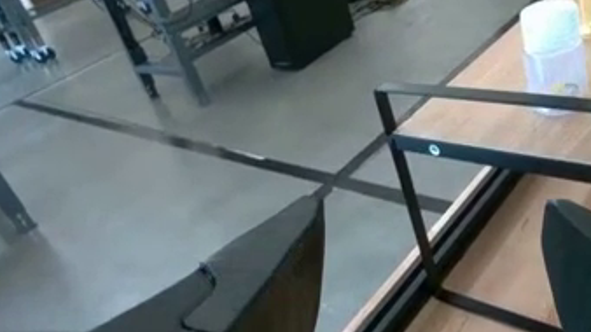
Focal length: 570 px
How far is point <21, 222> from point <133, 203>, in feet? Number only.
1.6
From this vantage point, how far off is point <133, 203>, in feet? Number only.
8.5
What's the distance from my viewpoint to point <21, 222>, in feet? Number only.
8.7
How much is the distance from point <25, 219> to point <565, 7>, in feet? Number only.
9.0
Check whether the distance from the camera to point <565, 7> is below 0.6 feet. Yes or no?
no
